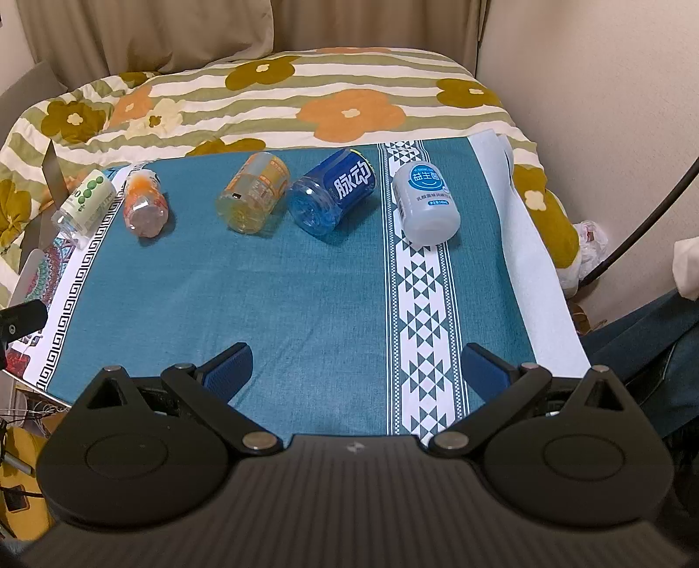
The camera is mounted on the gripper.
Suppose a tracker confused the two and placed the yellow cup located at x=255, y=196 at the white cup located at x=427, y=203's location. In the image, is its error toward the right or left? Right.
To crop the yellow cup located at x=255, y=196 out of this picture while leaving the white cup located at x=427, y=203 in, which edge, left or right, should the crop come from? Left.
